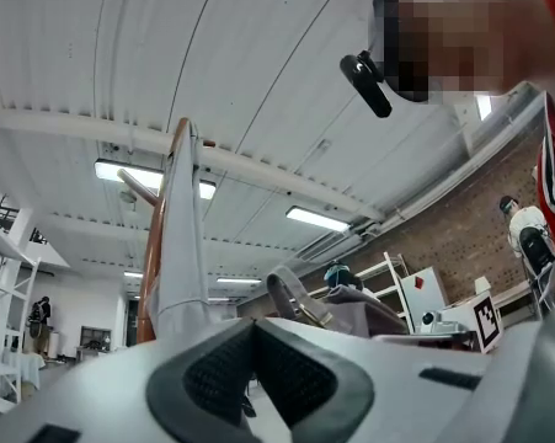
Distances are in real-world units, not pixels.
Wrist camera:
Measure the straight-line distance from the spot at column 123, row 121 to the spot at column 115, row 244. About 2.83 m.
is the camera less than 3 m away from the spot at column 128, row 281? Nope.
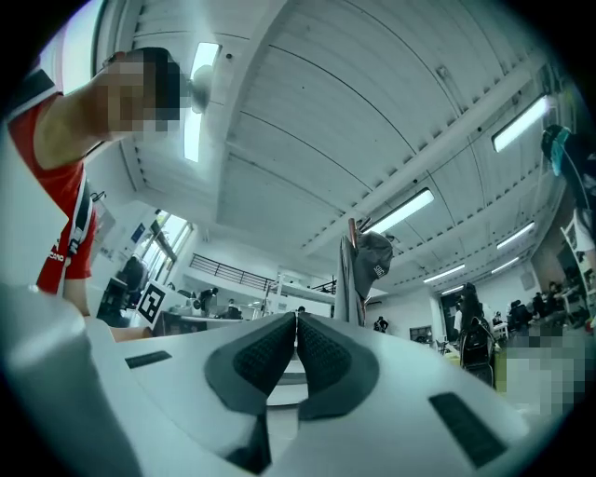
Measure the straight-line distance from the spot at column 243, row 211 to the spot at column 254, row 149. About 1.24 m.
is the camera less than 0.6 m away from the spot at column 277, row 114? Nope.
